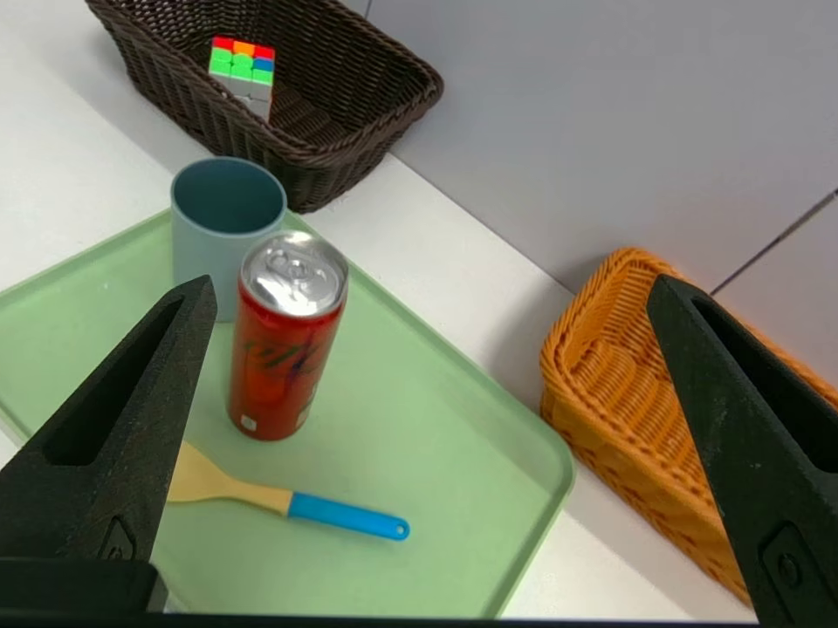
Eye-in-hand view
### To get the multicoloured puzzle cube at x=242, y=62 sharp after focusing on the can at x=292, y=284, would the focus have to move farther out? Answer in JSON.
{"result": "yes"}

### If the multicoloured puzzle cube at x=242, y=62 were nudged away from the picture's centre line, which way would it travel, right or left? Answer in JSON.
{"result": "left"}

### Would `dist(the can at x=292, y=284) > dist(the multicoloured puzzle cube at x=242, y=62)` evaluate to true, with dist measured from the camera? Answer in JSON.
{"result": "no"}

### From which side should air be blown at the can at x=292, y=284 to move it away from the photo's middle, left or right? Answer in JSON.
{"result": "right"}

